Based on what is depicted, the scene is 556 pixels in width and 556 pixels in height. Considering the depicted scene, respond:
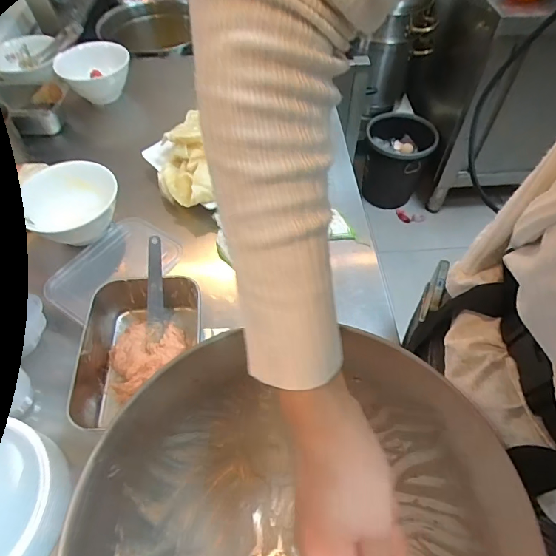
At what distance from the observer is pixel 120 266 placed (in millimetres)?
633

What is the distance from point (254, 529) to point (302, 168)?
0.373 meters

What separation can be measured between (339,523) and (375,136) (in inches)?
67.55

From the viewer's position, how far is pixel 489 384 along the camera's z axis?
12.60 inches

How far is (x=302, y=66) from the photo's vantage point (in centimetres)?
17.5

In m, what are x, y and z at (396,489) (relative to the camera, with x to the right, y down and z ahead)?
(0.109, 0.194, 0.380)

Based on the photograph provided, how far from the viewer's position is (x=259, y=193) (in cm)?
18.6

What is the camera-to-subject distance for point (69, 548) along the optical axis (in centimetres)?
21.6

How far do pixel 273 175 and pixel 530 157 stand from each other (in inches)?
67.23

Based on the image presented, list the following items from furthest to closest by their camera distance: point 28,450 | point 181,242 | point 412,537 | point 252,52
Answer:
point 181,242
point 28,450
point 412,537
point 252,52

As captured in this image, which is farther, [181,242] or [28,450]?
[181,242]

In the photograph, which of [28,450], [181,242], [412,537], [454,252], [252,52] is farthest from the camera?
[454,252]

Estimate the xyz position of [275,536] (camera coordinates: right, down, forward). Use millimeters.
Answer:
(-3, 254, 407)

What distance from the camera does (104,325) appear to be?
1.688ft

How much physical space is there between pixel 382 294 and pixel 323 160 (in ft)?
1.324

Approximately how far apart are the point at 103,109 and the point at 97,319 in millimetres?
626

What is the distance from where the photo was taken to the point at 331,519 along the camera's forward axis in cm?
20.5

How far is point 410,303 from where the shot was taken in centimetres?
153.6

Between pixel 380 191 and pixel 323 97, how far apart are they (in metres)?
1.546

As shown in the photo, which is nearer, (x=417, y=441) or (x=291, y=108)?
(x=291, y=108)

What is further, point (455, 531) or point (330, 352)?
point (455, 531)

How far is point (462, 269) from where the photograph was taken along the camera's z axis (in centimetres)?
38.2

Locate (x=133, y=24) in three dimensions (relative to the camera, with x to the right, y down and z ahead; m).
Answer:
(-0.459, -0.804, 1.315)
